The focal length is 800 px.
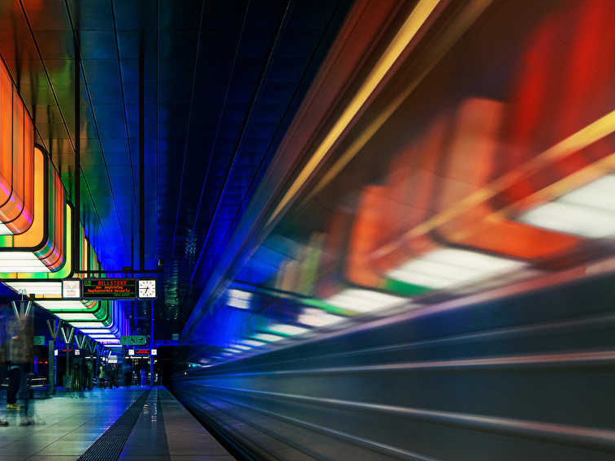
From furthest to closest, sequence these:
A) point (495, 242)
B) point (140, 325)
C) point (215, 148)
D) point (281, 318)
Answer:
point (140, 325)
point (215, 148)
point (281, 318)
point (495, 242)

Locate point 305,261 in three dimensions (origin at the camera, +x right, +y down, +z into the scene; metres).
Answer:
(-0.02, 0.20, 5.00)

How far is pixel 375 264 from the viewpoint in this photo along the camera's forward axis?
137 inches

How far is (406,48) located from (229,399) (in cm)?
807

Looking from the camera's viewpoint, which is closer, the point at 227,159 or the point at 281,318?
the point at 281,318

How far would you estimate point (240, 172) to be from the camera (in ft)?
60.4

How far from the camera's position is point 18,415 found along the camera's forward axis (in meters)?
15.1

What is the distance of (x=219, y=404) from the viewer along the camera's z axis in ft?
39.4

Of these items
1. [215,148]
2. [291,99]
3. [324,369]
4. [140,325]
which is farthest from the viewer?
[140,325]

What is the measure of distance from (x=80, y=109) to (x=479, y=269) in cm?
1240

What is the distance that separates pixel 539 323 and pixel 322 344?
257 cm

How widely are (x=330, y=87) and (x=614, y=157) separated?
2.52m

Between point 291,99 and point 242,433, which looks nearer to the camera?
point 242,433

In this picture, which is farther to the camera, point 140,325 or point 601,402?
point 140,325

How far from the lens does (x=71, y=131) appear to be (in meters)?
15.0

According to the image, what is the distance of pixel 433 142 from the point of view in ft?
9.16

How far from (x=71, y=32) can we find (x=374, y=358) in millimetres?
8717

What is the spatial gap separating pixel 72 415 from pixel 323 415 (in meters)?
12.6

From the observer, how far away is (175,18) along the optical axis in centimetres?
1051

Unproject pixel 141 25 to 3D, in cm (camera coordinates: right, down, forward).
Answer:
(-223, -273, 1065)

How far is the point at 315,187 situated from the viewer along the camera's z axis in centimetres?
460

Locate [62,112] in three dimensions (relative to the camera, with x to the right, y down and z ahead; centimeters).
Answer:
(-437, -211, 1393)

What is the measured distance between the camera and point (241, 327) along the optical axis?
864cm
